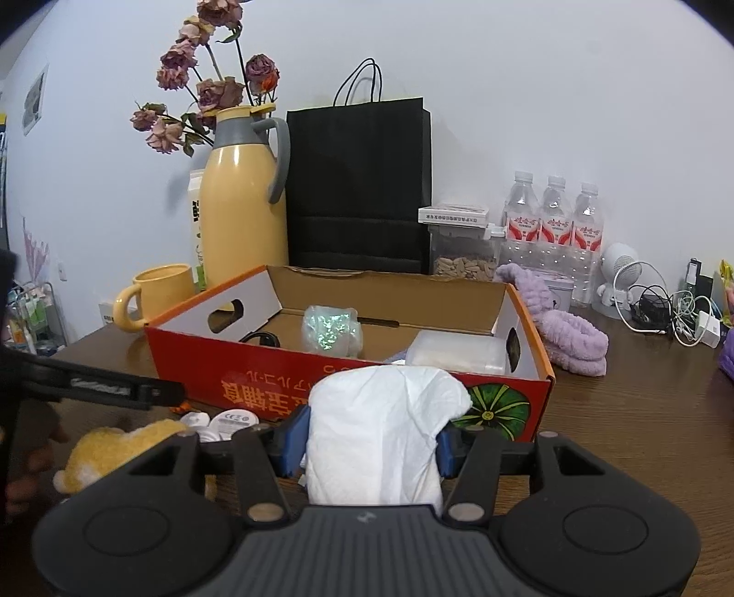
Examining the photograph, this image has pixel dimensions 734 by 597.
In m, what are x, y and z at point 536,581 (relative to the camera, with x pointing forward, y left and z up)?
(0.036, -0.025, -0.037)

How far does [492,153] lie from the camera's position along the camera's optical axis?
52.9 cm

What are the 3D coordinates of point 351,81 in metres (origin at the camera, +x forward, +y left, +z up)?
(0.541, 0.033, 0.492)

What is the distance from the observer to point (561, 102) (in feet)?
1.45

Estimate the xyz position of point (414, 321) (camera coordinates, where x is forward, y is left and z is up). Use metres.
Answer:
(0.438, -0.060, 0.013)

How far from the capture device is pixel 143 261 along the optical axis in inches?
34.75

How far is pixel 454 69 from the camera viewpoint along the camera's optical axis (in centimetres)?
47.9

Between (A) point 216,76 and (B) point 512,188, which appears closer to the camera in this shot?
(B) point 512,188

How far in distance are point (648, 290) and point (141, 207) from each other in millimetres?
1300

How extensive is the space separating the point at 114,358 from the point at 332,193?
1.395 ft

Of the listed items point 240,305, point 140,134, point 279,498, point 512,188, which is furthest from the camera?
point 140,134

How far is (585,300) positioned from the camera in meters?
0.53

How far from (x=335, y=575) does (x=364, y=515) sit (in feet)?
0.05

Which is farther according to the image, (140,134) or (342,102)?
(140,134)

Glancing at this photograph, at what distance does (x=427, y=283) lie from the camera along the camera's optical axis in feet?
1.36

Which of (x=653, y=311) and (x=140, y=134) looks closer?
(x=653, y=311)

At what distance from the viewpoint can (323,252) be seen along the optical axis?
0.58 m

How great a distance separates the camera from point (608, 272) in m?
0.49

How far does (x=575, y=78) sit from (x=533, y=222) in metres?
0.32

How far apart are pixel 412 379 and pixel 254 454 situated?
6.3 cm

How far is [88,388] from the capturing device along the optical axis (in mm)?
141

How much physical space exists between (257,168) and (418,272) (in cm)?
29.5

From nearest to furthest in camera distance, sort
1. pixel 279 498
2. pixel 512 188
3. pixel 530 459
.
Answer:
pixel 279 498, pixel 530 459, pixel 512 188
